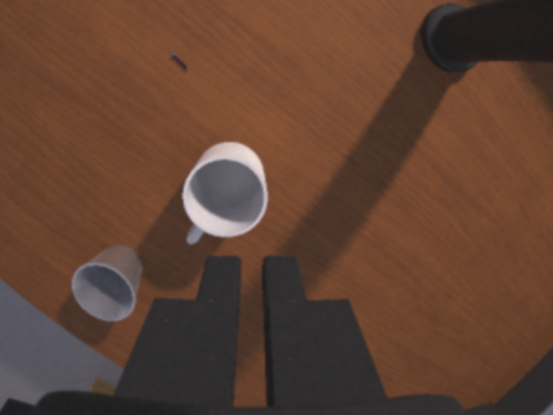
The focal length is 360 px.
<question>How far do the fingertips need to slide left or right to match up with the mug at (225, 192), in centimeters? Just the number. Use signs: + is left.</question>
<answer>3.2</answer>
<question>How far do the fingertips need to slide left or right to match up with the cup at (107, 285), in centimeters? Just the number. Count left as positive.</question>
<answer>19.7</answer>
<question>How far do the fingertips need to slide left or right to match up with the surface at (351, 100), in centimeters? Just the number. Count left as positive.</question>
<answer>-12.0</answer>
